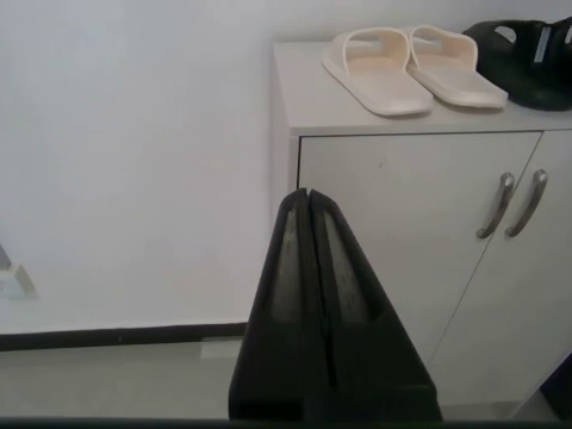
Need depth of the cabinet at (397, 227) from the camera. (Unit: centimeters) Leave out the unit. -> 39
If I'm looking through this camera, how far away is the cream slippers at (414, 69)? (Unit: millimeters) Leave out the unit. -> 383
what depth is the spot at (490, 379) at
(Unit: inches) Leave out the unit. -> 25
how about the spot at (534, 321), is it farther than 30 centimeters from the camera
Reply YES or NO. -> YES
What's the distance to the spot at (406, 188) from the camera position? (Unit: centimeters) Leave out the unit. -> 36
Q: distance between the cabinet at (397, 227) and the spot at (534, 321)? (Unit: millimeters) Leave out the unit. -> 302
